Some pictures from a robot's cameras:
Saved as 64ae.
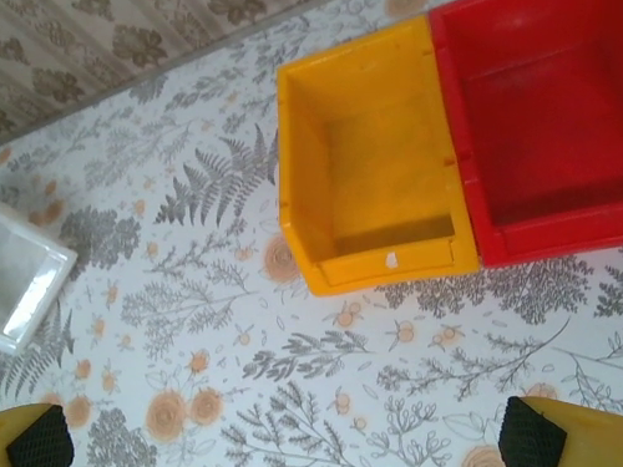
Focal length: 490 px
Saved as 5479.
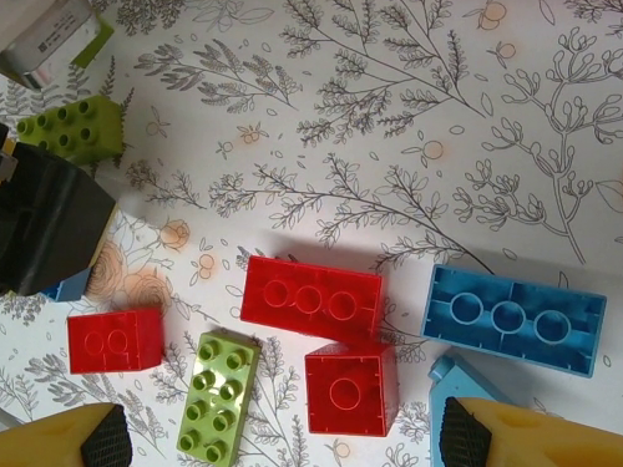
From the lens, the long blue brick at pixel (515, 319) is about 194 mm away.
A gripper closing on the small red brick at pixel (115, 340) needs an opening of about 33 mm.
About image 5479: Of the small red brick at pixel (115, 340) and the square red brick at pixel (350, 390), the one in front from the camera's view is the square red brick.
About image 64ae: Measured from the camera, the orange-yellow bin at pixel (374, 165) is 407 mm away.
